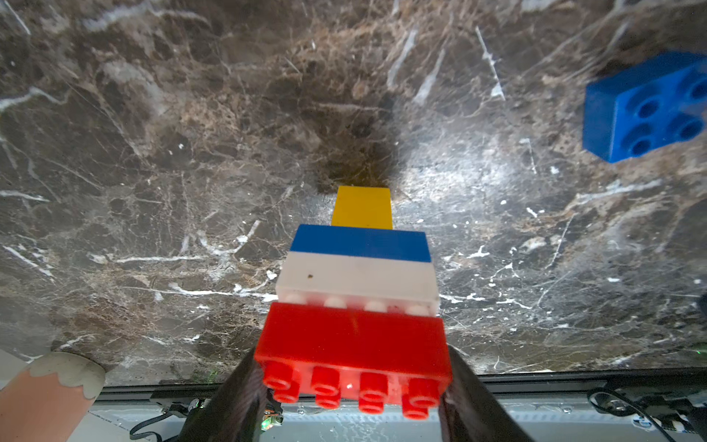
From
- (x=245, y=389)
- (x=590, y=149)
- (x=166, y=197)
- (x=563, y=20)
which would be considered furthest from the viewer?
(x=166, y=197)

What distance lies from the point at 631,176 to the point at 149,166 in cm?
28.8

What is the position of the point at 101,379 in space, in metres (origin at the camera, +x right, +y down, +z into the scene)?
(-0.346, 0.205, 0.343)

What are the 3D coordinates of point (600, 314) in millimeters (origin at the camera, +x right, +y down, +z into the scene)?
(213, 74, 211)

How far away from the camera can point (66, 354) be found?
32.4cm

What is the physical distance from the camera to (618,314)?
0.685 ft

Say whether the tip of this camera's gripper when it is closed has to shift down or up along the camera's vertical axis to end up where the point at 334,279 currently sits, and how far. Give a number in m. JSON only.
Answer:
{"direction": "up", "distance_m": 0.029}

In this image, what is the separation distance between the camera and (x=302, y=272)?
0.10 meters

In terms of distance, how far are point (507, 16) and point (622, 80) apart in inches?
2.23

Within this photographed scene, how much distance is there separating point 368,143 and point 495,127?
0.07 metres

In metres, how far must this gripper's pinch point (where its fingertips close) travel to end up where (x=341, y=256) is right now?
0.04

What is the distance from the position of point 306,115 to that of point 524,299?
8.51 inches

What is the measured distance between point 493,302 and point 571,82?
6.24 inches

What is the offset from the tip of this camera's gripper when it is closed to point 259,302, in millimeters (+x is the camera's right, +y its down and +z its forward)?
(-86, 21, 139)

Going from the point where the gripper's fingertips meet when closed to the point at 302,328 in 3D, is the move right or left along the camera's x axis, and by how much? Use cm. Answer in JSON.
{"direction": "left", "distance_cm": 1.7}

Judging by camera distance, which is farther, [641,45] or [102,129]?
[102,129]

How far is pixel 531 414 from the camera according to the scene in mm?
322

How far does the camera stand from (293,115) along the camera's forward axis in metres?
0.13

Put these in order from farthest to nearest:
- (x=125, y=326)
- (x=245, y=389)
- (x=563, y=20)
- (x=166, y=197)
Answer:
1. (x=125, y=326)
2. (x=166, y=197)
3. (x=563, y=20)
4. (x=245, y=389)

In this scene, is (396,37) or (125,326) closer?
(396,37)

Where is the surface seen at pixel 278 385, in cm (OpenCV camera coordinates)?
(-2.4, 5.1, 8.2)

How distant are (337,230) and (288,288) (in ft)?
0.12

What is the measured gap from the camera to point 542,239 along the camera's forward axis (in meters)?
0.17

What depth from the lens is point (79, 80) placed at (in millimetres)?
131

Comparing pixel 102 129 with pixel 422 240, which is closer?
pixel 422 240

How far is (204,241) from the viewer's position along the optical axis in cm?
19.2

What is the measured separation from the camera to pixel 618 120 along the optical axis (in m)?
0.11
